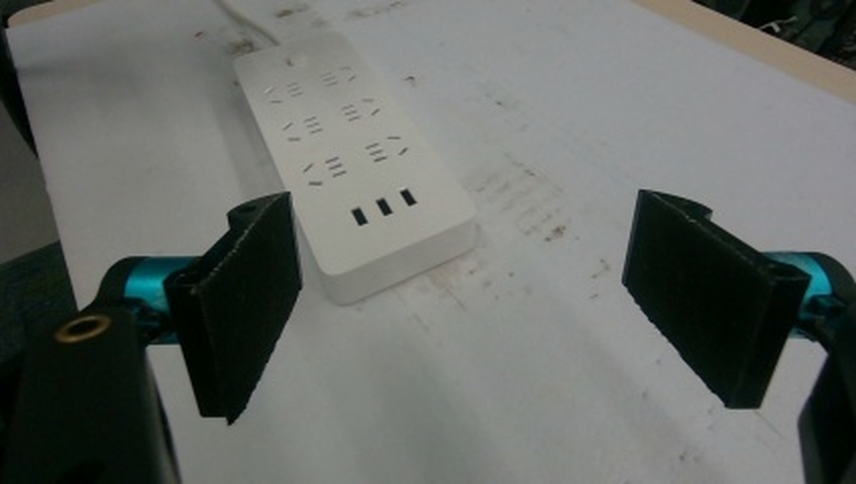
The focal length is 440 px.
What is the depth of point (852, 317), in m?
0.069
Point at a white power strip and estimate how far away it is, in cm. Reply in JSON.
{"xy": [384, 210], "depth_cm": 22.9}
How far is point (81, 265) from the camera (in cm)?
25.0
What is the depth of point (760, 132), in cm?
30.6
